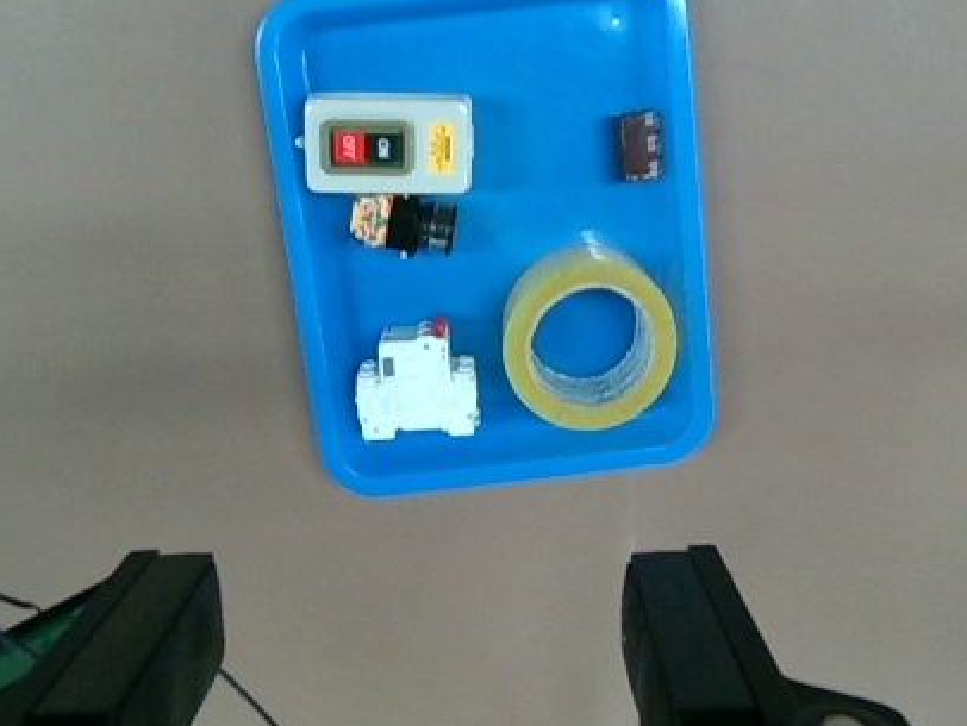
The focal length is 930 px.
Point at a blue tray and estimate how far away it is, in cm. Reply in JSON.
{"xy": [572, 44], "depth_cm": 58.9}
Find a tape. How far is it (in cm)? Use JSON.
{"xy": [613, 396], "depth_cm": 60.1}
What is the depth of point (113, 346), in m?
0.63
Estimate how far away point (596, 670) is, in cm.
69.1
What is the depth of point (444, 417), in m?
0.60
